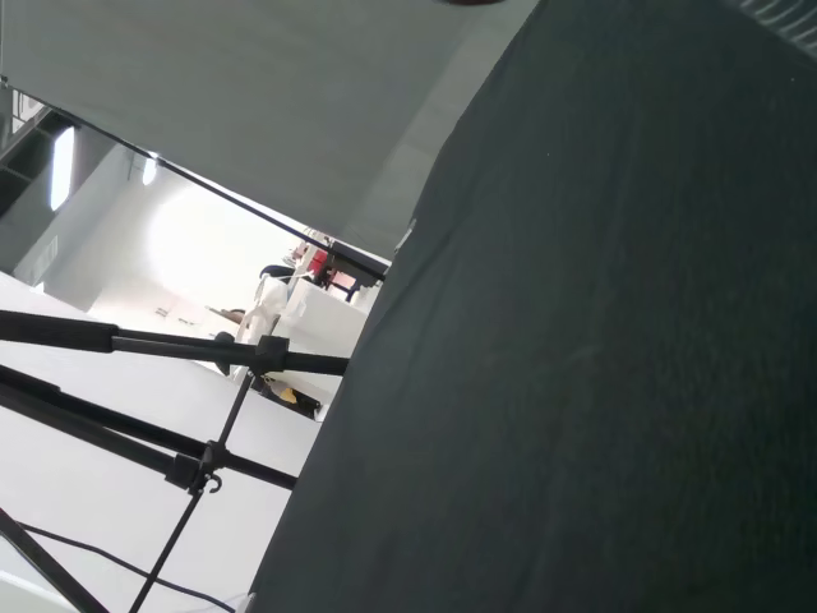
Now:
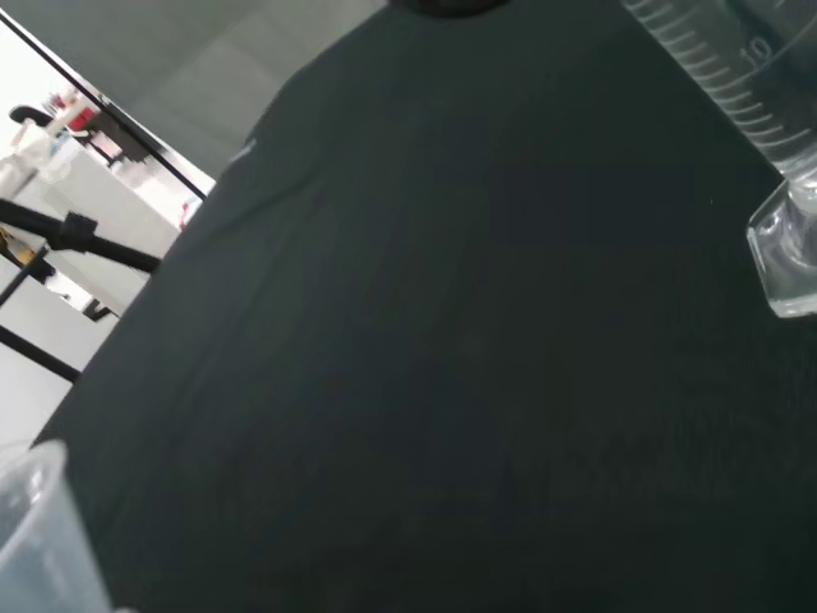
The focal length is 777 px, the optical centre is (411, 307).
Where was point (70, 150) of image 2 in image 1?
[302, 290]
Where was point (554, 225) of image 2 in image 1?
[666, 171]
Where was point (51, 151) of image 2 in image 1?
[287, 295]
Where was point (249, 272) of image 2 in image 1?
[406, 343]
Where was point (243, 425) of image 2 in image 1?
[397, 504]
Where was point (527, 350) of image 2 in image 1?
[649, 328]
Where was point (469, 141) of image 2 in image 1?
[578, 127]
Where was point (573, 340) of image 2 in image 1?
[699, 296]
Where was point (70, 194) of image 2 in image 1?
[310, 328]
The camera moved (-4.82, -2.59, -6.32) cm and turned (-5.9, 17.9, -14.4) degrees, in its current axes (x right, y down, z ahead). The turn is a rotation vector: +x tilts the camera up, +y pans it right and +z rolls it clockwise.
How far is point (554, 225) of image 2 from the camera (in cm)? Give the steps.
In image 1: (666, 171)
Lens distortion: small
Without the rotation = (666, 171) rotated by (5.9, -17.9, 14.4) degrees = (454, 133)
Shift in x = 454 - 554 = -100 px
Pixels from centre = 454 - 411 = 43 px
Depth = (focal length · move right - pixels from centre · move ahead) / shift = (777 · (-4.82) - 43 · (-6.32)) / (-100) = (-3745.14 - (-271.76)) / (-100) = -3473.38 / (-100) = 34.7 cm
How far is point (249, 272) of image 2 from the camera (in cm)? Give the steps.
In image 1: (406, 343)
Lens distortion: small
Without the rotation = (406, 343) rotated by (5.9, -17.9, 14.4) degrees = (158, 229)
Shift in x = 158 - 249 = -91 px
Pixels from centre = 158 - 411 = -253 px
Depth = (focal length · move right - pixels from centre · move ahead) / shift = (777 · (-4.82) - (-253) · (-6.32)) / (-91) = (-3745.14 - 1598.96) / (-91) = -5344.1 / (-91) = 58.7 cm
